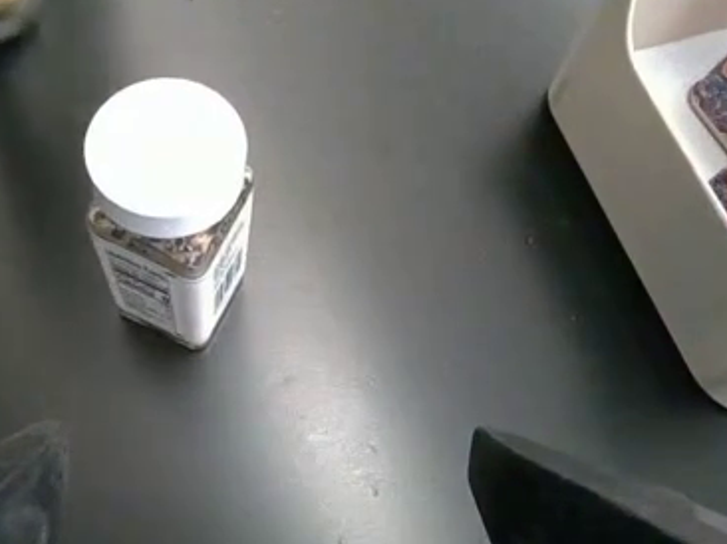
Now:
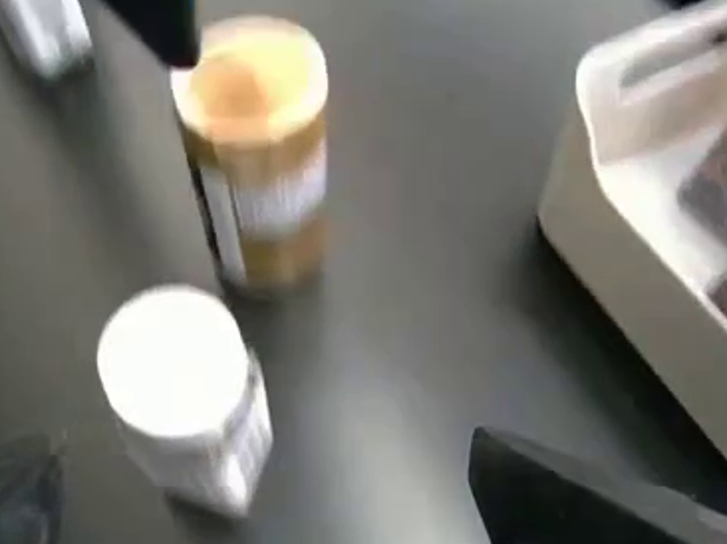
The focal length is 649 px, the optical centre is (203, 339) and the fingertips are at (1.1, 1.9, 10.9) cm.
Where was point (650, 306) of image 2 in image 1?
[647, 196]
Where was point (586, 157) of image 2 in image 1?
[621, 37]
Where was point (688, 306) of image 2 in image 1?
[693, 197]
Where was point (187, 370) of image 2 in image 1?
[180, 164]
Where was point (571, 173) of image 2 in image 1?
[593, 52]
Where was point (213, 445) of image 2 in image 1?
[188, 261]
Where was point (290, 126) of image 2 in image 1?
out of view
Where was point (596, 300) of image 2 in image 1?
[590, 187]
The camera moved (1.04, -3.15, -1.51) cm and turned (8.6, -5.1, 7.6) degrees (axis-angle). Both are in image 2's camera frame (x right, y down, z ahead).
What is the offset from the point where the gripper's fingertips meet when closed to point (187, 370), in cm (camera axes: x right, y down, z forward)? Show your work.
Same point in image 1: (180, 164)
Lens distortion: small
Corrected for the turn = (180, 164) rotated by (-8.6, 5.1, -7.6) degrees = (222, 266)
Shift in y = 266 - 370 = -104 px
Pixels from centre = 266 - 339 = -73 px
Depth = (focal length · move down - pixels from centre · move ahead) / shift = (649 · (-3.15) - (-73) · (-1.51)) / (-104) = (-2044.35 - 110.23) / (-104) = -2154.58 / (-104) = 20.7 cm
Right of the camera = (x - centre x) · depth / focal length = (187 - 203) · 20.7 / 649 = -0.5 cm
Down from the camera = (y - centre y) · depth / focal length = (370 - 339) · 20.7 / 649 = 1.0 cm
From the fingertips = (right, down, depth) - fingertips = (-0.5, 1.0, 20.7) - (1.1, 1.9, 10.9) = (-1.6, -0.9, 9.8) cm
Is that point where the fingertips would close? no
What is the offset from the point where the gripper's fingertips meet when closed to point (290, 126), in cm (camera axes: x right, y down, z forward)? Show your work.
Same point in image 1: out of view, so can't triangulate
Depth by eye ≈ 23.6 cm
Right of the camera = (x - centre x) · depth / focal length = (290 - 203) · 23.6 / 649 = 3.2 cm
Down from the camera = (y - centre y) · depth / focal length = (126 - 339) · 23.6 / 649 = -7.7 cm
From the fingertips = (right, down, depth) - fingertips = (3.2, -7.7, 23.6) - (1.1, 1.9, 10.9) = (2.1, -9.6, 12.7) cm
Is that point where the fingertips would close? no
